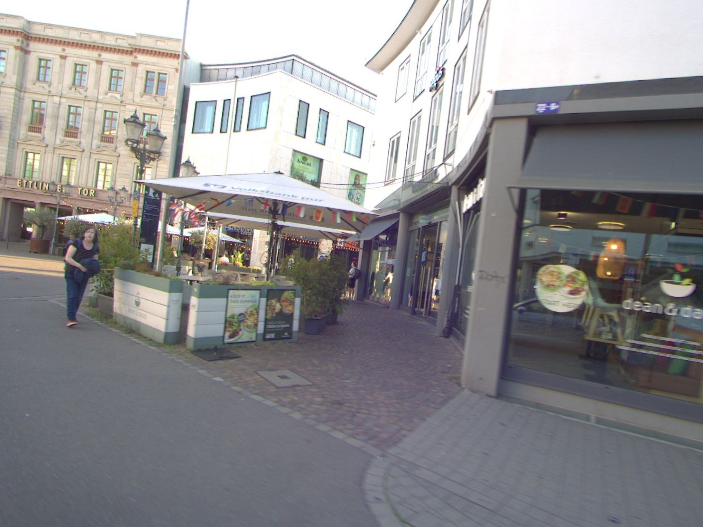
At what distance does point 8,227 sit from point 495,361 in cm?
4228

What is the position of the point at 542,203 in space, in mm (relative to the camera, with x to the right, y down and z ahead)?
(3183, -962, 7114)

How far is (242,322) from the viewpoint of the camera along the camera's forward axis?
714 centimetres

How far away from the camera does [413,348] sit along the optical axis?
876 centimetres

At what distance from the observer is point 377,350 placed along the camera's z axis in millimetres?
8157

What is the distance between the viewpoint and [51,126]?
3622 centimetres

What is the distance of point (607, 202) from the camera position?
21.5ft

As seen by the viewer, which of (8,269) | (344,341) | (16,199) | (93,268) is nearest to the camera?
(93,268)

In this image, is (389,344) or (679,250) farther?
(679,250)

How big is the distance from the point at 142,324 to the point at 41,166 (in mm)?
36916

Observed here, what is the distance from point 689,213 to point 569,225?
164cm

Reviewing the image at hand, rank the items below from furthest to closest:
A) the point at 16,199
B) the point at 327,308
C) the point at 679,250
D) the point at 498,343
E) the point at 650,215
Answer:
the point at 16,199 > the point at 679,250 > the point at 327,308 > the point at 650,215 > the point at 498,343

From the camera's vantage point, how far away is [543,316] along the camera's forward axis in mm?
11896

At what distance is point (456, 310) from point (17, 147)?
40.3 m

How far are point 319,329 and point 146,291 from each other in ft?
11.0

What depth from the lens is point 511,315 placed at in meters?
6.28

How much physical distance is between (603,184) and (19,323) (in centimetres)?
858

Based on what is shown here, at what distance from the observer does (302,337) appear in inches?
341

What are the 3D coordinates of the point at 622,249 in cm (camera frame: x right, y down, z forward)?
(1323, -66, 2062)

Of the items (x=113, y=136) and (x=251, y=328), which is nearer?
(x=251, y=328)

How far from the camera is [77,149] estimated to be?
3607 centimetres

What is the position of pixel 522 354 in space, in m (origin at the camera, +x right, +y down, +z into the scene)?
(4.32, 2.21, 10.74)

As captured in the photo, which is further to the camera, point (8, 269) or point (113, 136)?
point (113, 136)
